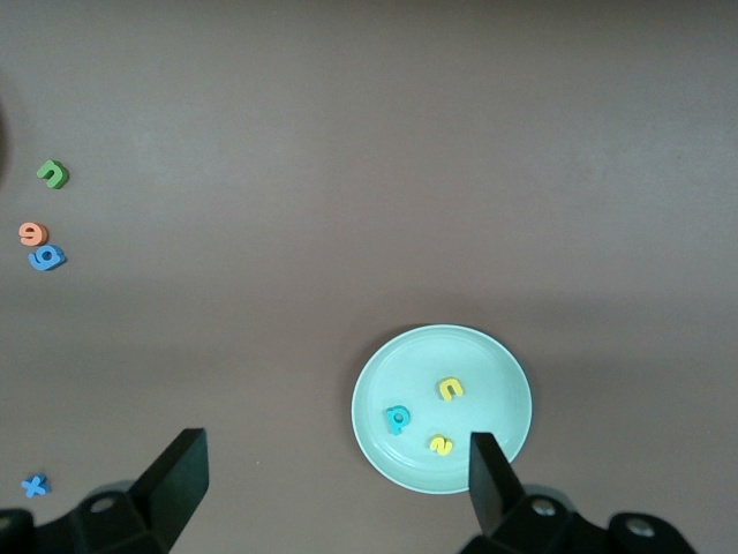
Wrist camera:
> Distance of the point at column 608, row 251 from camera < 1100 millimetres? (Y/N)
Y
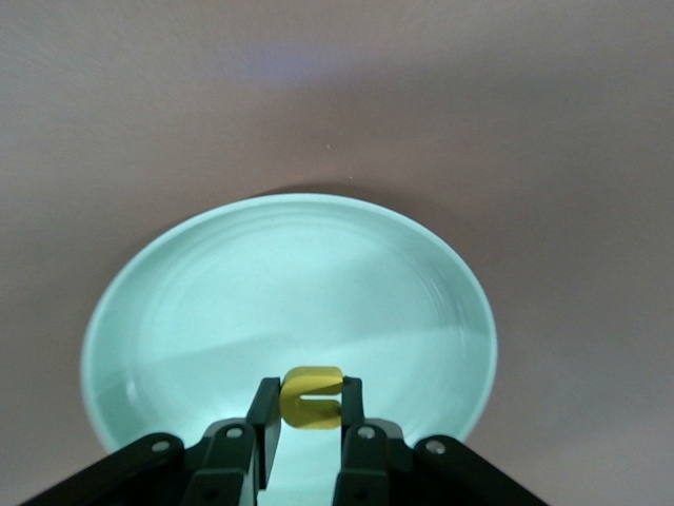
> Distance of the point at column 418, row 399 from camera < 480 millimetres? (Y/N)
Y
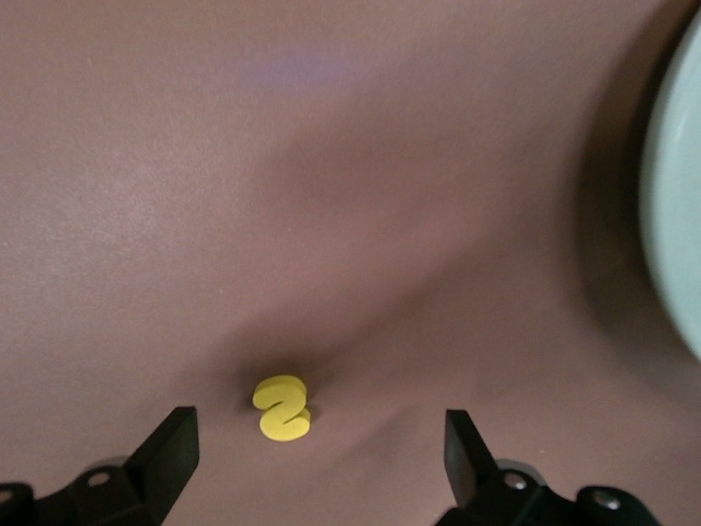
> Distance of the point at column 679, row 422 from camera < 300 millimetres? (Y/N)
Y
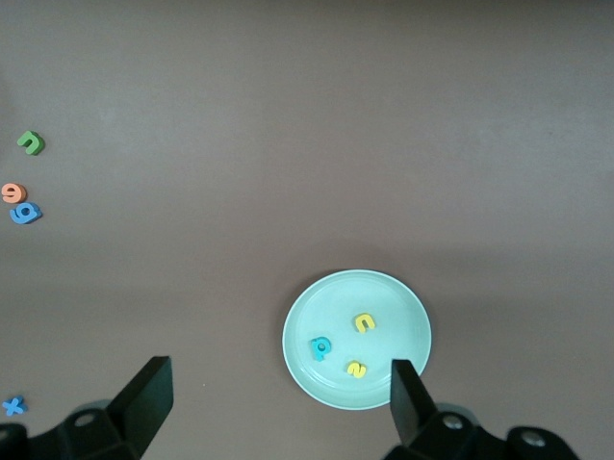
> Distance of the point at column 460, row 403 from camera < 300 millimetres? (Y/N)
N
